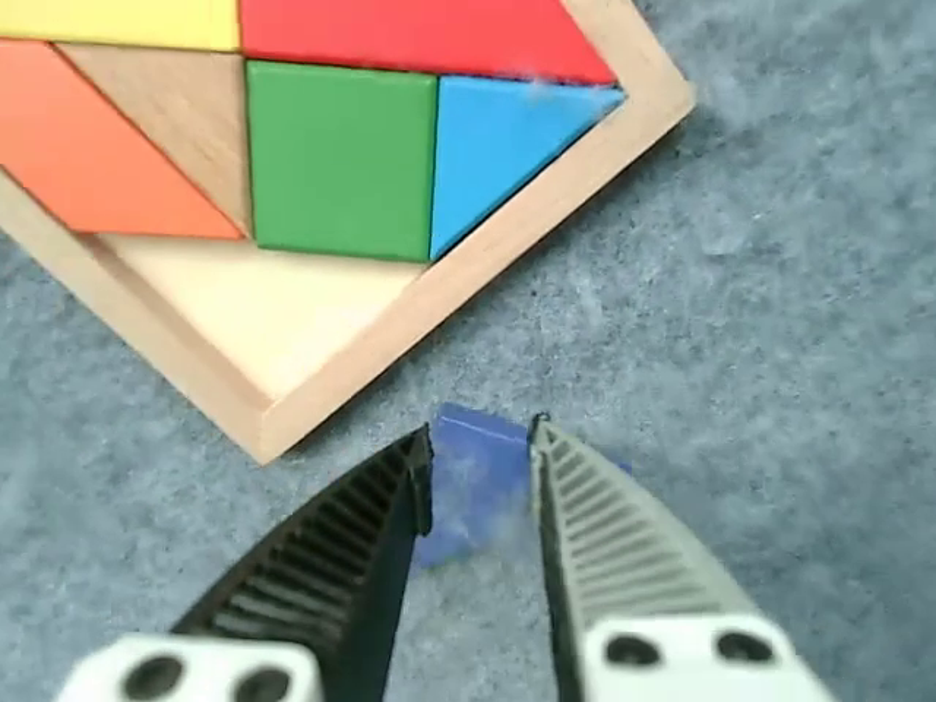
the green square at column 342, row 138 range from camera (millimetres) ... 127
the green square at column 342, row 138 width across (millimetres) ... 35
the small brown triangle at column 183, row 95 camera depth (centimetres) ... 12.6
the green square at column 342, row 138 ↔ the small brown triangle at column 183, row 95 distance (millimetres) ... 31
